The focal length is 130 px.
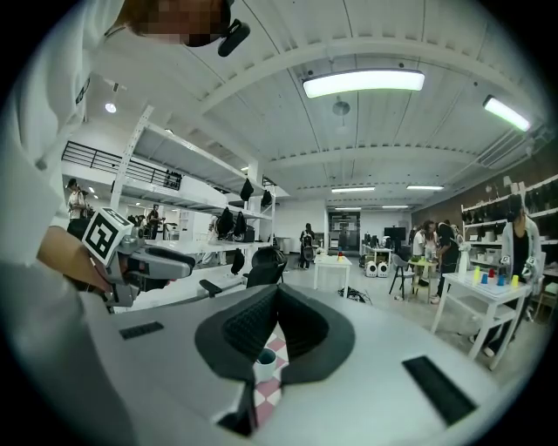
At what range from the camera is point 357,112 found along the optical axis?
1369 mm

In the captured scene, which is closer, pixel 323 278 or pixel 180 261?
pixel 180 261

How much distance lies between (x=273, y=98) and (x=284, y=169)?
2016 mm

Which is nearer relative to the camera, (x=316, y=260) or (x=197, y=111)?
(x=197, y=111)

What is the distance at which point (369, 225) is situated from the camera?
471.5 centimetres

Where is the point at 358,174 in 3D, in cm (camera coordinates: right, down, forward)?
(220.4, -128.5, 319.5)

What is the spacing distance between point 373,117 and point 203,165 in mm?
2355

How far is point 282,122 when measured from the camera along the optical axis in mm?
1774

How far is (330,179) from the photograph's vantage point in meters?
3.706

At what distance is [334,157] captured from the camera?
2375mm

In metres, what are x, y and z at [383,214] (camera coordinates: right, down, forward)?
(4.270, -0.265, 4.562)

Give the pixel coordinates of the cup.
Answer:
[266,359]

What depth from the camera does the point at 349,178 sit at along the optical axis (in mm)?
3481

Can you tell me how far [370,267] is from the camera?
3.197 meters

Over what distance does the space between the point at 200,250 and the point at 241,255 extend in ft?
1.558

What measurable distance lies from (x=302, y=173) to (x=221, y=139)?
233.0cm

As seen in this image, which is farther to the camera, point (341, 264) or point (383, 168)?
point (383, 168)

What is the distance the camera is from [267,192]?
6.129 ft
